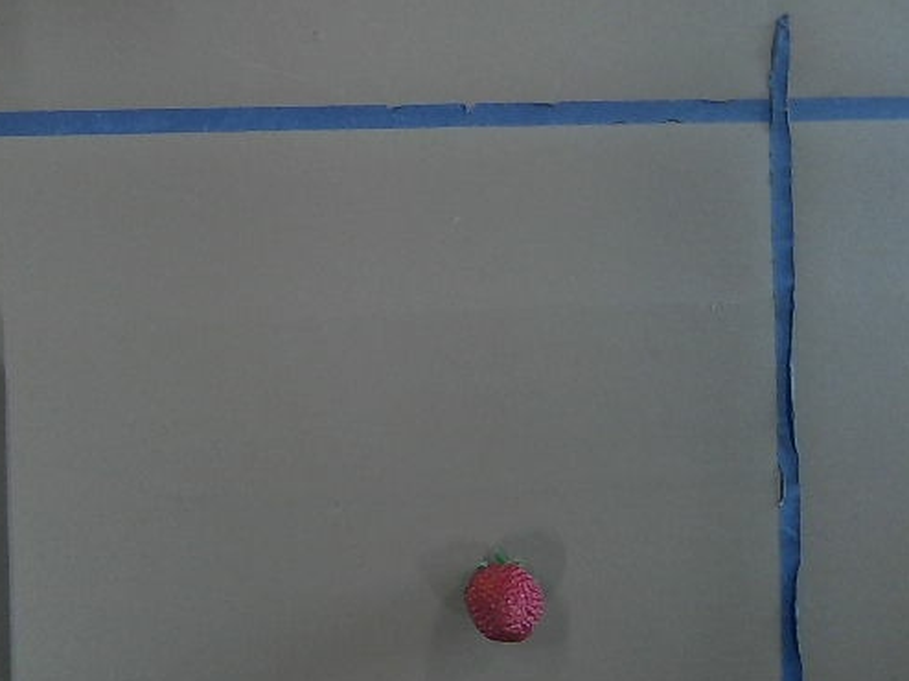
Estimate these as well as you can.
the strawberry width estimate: 0.032m.
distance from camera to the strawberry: 0.327m.
